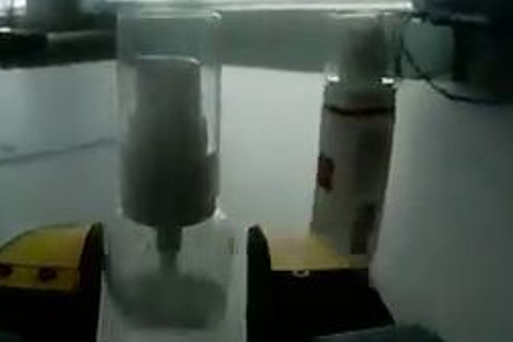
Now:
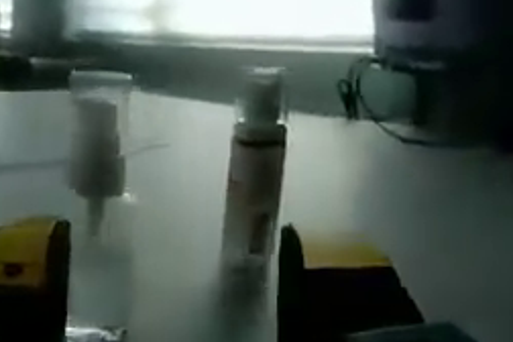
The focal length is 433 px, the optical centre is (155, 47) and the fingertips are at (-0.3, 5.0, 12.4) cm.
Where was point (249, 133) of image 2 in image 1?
[347, 97]
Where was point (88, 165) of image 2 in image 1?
[151, 162]
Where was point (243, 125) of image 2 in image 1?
[330, 84]
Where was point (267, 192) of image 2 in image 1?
[373, 173]
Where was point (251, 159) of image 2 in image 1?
[351, 131]
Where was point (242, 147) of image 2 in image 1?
[336, 115]
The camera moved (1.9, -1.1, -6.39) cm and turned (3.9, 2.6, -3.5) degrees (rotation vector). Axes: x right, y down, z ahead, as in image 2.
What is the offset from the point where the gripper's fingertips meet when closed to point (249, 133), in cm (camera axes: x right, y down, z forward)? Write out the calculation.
In image 1: (347, 97)
Lens distortion: too large to triangulate
Depth by eye ≈ 23.2 cm
Right of the camera ≈ 5.2 cm
Down from the camera ≈ 4.7 cm
From the fingertips = (right, down, depth) - fingertips = (5.2, 4.7, 23.2) - (-0.3, 5.0, 12.4) = (5.5, -0.3, 10.8) cm
Between the fingers? no
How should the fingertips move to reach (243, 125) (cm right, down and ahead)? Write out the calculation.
In image 1: (330, 84)
Lens distortion: too large to triangulate
Depth by eye ≈ 23.6 cm
Right of the camera = (x - centre x) · depth / focal length = (243 - 155) · 23.6 / 433 = 4.8 cm
Down from the camera = (y - centre y) · depth / focal length = (125 - 47) · 23.6 / 433 = 4.3 cm
From the fingertips = (right, down, depth) - fingertips = (4.8, 4.3, 23.6) - (-0.3, 5.0, 12.4) = (5.1, -0.7, 11.2) cm
Between the fingers? no
